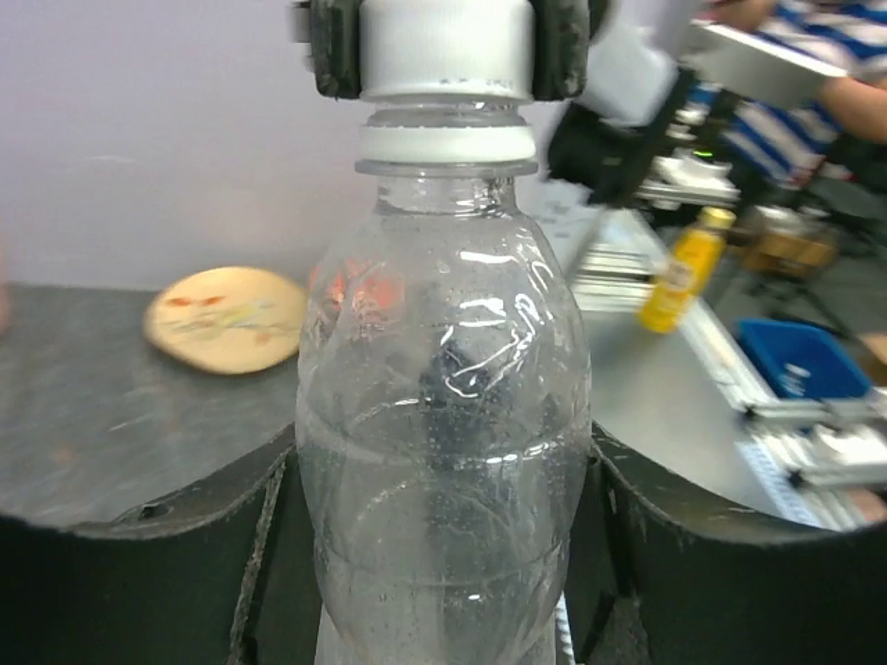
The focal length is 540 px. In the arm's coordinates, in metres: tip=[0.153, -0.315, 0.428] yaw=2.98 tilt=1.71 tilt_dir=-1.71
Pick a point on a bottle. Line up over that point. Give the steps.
Bottle: pixel (444, 416)
Spot straight below the gripper: below the image
Offset right in the image ≈ -0.008 m
Offset up in the image ≈ -0.044 m, ignoring height (the point only appears above the landing spot because of the viewpoint)
Image right, in the arm's axes = (cos(yaw), sin(yaw)) = (cos(2.98), sin(2.98)) = (-0.987, 0.161)
Image up, in the arm's axes = (-sin(yaw), cos(yaw)) = (-0.161, -0.987)
Move = offset right · image right + offset up · image up = -0.008 · (-0.987, 0.161) + (-0.044) · (-0.161, -0.987) = (0.015, 0.042) m
New position = tip + move = (0.153, -0.315) + (0.015, 0.042) = (0.168, -0.273) m
Length of the move = √(0.015² + 0.042²) = 0.045 m
Lined up before moving (within 0.02 m)? 0.045 ≥ 0.02, so no
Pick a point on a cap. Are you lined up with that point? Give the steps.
Cap: pixel (444, 49)
Spot straight below the gripper: below the image
Offset right in the image ≈ -0.016 m
Offset up in the image ≈ -0.015 m, ignoring height (the point only appears above the landing spot because of the viewpoint)
Image right, in the arm's axes = (cos(yaw), sin(yaw)) = (cos(2.98), sin(2.98)) = (-0.987, 0.161)
Image up, in the arm's axes = (-sin(yaw), cos(yaw)) = (-0.161, -0.987)
Move = offset right · image right + offset up · image up = -0.016 · (-0.987, 0.161) + (-0.015) · (-0.161, -0.987) = (0.018, 0.012) m
New position = tip + move = (0.153, -0.315) + (0.018, 0.012) = (0.171, -0.303) m
Length of the move = √(0.018² + 0.012²) = 0.022 m
Lined up (within 0.02 m)? 0.022 ≥ 0.02, so no
